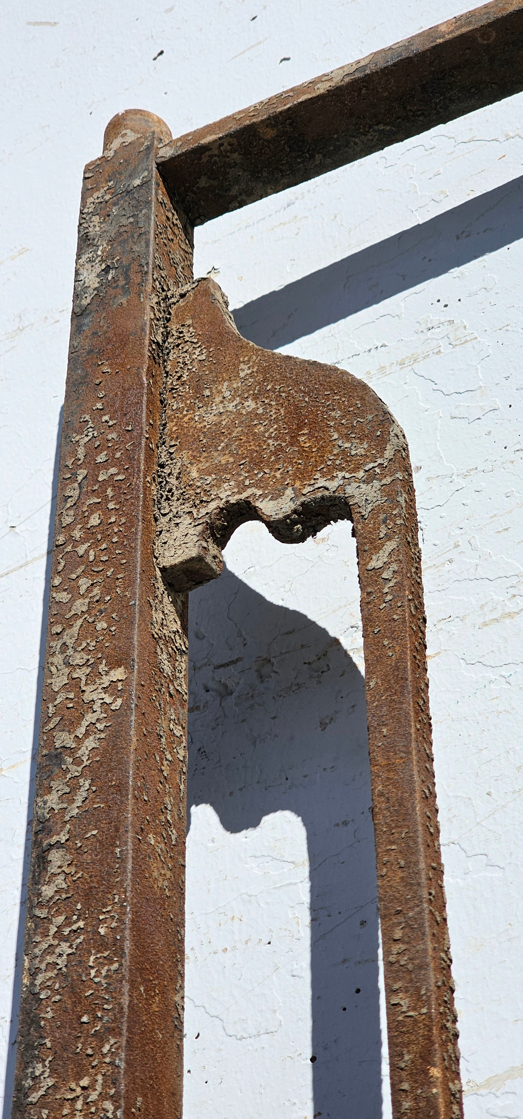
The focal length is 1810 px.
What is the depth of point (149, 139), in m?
1.11
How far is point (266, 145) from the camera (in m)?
1.10
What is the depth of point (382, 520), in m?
0.94
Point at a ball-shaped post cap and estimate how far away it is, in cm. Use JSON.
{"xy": [134, 127], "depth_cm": 112.4}
